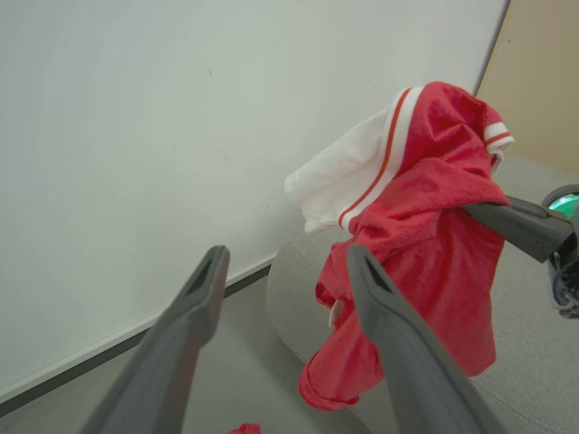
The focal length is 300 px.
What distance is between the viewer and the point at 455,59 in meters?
1.247

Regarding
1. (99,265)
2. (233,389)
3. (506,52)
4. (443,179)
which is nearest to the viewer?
(443,179)

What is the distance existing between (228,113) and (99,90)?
25.2 cm

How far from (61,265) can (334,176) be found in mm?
552

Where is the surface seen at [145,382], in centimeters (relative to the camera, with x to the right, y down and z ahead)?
(-2.9, 3.3, 5.5)

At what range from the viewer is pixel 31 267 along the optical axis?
1.601 feet

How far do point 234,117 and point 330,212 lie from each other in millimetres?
474

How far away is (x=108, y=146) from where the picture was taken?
50.3cm

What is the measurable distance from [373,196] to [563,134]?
4.333ft

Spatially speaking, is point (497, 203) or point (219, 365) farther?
point (219, 365)

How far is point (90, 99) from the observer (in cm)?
45.8

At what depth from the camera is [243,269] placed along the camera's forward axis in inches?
35.77

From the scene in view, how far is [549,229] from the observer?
188 millimetres

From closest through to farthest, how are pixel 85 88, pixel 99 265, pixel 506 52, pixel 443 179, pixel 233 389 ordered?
pixel 443 179
pixel 85 88
pixel 99 265
pixel 233 389
pixel 506 52

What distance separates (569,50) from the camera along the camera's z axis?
1032mm

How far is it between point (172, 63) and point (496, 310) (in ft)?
2.214

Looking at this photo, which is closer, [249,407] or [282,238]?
[249,407]

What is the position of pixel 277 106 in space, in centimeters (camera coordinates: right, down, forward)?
(-2.9, -27.2, 73.3)

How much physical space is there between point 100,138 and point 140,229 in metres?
0.201

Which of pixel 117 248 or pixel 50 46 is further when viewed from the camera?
pixel 117 248

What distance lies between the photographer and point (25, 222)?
0.457 meters

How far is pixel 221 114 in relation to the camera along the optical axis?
0.634 m

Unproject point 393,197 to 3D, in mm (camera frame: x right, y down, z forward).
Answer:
(77, -15, 221)
